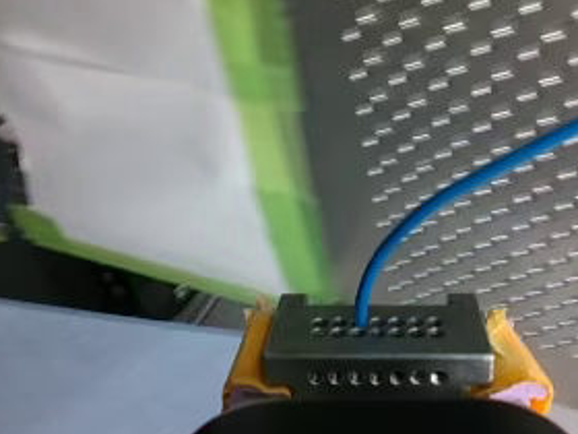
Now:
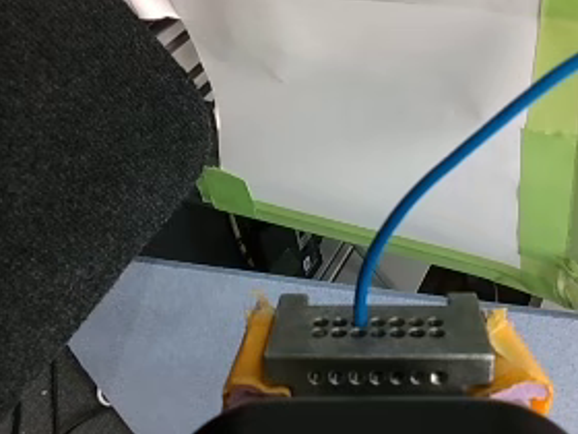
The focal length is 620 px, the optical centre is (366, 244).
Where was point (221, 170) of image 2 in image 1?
[37, 209]
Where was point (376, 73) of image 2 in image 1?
[134, 133]
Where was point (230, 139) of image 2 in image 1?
[36, 183]
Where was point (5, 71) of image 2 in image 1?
out of view
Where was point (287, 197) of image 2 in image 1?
[96, 237]
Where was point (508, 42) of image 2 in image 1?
[221, 116]
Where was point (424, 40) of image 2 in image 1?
[160, 109]
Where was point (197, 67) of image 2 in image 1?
out of view
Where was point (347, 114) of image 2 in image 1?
[123, 166]
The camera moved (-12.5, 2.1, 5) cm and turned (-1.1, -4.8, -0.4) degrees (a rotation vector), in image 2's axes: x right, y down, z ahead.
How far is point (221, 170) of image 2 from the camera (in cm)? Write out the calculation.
In image 1: (37, 209)
Lens distortion: small
Without the rotation = (37, 209) rotated by (1.1, 4.8, 0.4) degrees = (101, 197)
Disparity in x = 101 − 221 = -120 px
Pixels from centre = 101 − 366 = -265 px
Depth = (focal length × move right − pixels from centre × move ahead) ÷ disparity = (620 × (-12.5) − (-265) × 5) ÷ (-120) = (-7750 − (-1325)) ÷ (-120) = -6425 ÷ (-120) = 53.5 cm
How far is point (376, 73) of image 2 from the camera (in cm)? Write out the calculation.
In image 1: (134, 133)
Lens distortion: small
Without the rotation = (134, 133) rotated by (1.1, 4.8, 0.4) degrees = (192, 122)
Disparity in x = 192 − 376 = -184 px
Pixels from centre = 192 − 366 = -174 px
Depth = (focal length × move right − pixels from centre × move ahead) ÷ disparity = (620 × (-12.5) − (-174) × 5) ÷ (-184) = (-7750 − (-870)) ÷ (-184) = -6880 ÷ (-184) = 37.4 cm
